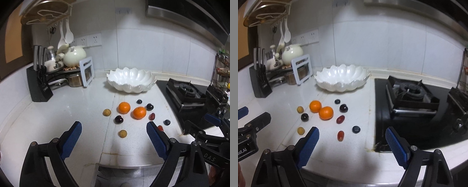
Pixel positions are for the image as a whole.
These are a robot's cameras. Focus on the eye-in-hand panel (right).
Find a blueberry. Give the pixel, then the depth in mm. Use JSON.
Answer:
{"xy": [356, 129], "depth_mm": 245}

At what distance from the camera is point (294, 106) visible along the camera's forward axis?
14.17 inches

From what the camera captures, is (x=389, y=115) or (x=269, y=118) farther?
(x=389, y=115)

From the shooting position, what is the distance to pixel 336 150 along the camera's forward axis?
202mm

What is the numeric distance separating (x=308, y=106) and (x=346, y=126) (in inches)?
7.46

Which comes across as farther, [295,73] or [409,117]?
[295,73]

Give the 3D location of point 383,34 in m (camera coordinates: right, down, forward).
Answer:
(0.180, -0.350, 0.480)

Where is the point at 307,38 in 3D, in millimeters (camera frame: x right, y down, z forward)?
(-316, -394, 551)

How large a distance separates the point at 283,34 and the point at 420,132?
35.96 inches

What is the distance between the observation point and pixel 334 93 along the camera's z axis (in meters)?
0.437

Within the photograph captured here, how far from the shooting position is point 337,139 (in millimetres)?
229

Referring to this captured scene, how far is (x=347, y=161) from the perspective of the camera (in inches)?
6.95

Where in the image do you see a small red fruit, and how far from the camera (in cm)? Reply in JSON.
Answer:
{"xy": [341, 135], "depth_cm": 22.9}

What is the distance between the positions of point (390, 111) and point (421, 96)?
0.146 meters

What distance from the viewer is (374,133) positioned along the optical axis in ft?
0.797

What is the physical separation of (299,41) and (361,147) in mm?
758

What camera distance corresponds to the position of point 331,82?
0.524 m

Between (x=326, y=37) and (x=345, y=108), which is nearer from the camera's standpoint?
(x=345, y=108)

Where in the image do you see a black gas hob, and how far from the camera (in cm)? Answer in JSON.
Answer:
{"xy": [411, 94], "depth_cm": 31.6}

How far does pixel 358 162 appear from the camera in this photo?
173mm
